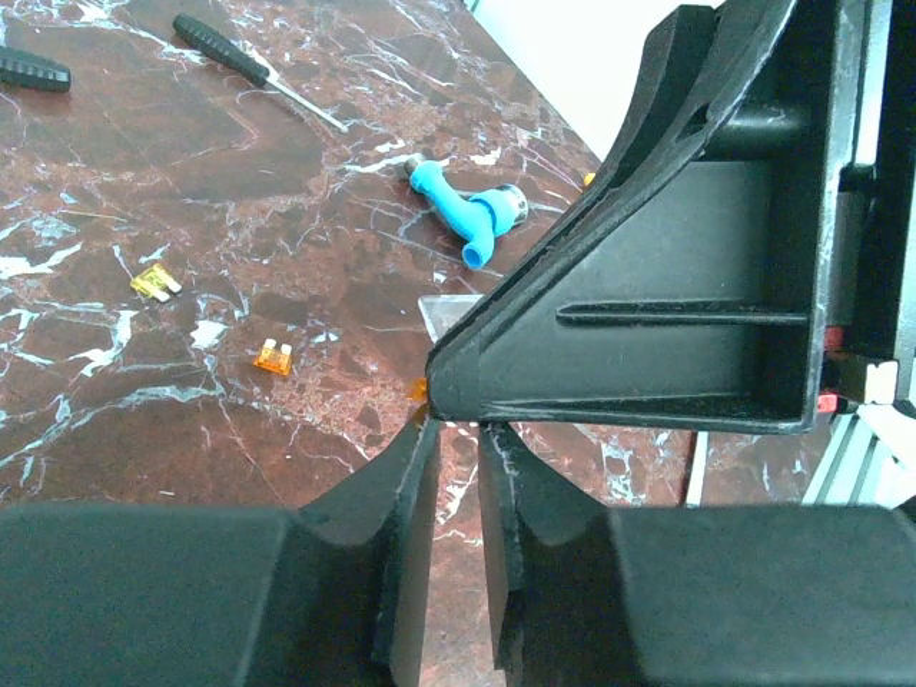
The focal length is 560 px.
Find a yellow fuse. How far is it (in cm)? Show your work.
Position in the image: (153, 282)
Edge pixels: (143, 271), (168, 299)
Size in the image = sqrt((168 - 143)^2 + (299 - 271)^2) = 38 px
Real size: about 2.1 cm
Distance from the camera = focal length * real size / size in the image = 560 * 2.1 / 38 = 30.9 cm
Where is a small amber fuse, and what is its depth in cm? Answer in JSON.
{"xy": [278, 361], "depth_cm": 30.4}
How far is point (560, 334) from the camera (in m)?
0.119
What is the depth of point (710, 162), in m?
0.115
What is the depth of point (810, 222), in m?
0.107
